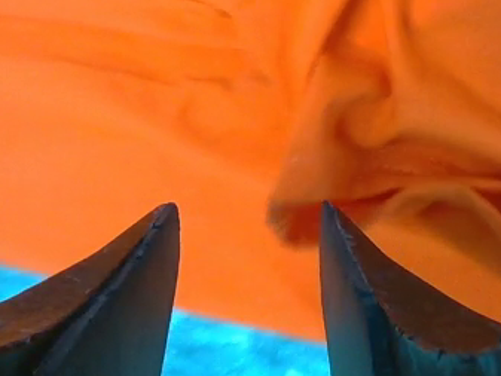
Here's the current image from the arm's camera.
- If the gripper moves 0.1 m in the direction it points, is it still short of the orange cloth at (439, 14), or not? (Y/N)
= N
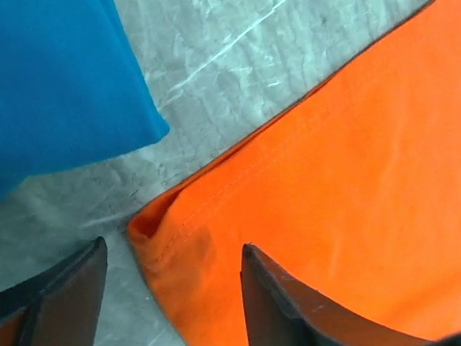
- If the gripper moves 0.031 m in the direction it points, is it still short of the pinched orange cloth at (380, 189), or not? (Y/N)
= Y
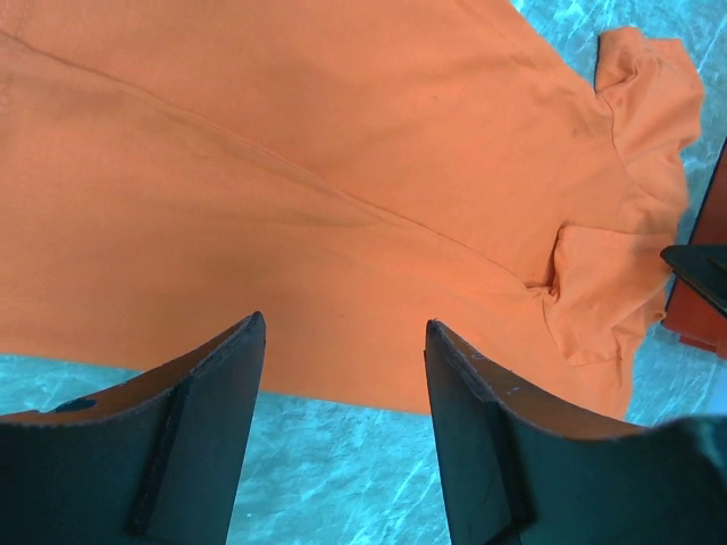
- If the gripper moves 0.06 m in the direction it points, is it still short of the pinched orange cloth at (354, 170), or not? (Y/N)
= Y
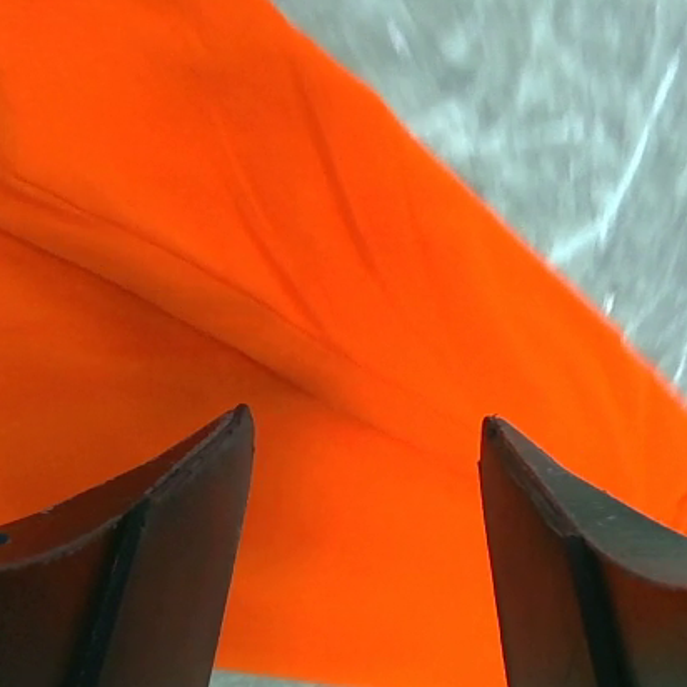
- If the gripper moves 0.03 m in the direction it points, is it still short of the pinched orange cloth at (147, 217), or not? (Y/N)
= Y
